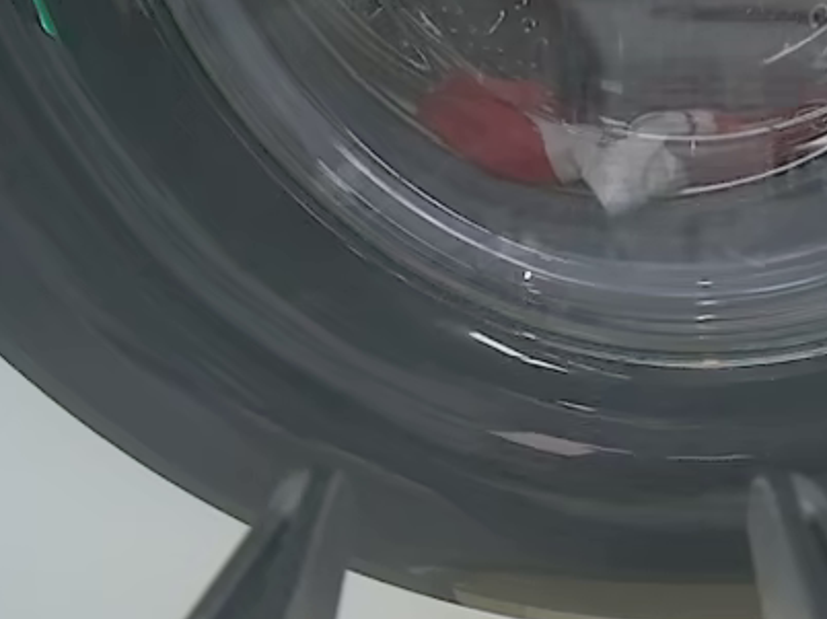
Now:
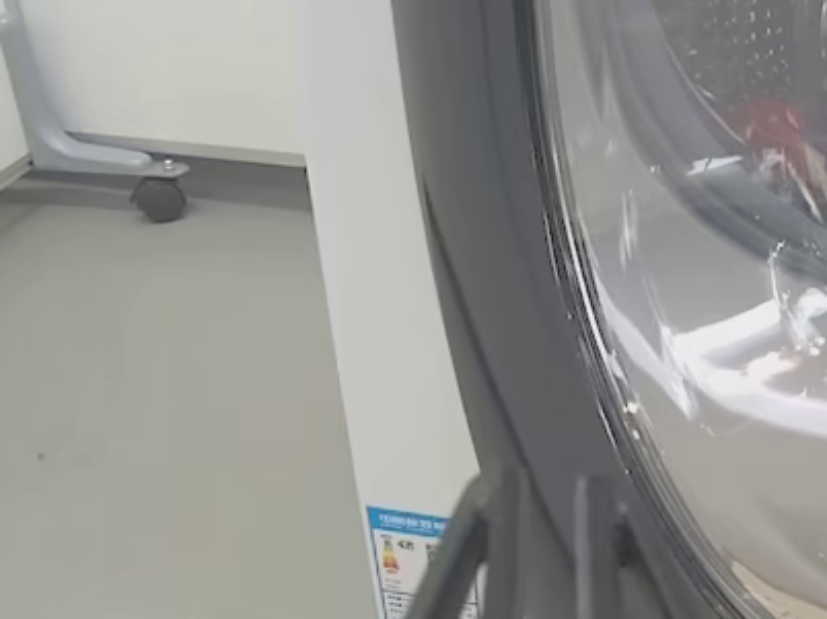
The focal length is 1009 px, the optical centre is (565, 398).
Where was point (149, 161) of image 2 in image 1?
out of view
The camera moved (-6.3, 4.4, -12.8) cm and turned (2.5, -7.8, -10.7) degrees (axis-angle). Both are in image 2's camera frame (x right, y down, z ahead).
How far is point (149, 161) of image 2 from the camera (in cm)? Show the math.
In image 1: out of view, so can't triangulate
Depth by eye: about 110.6 cm
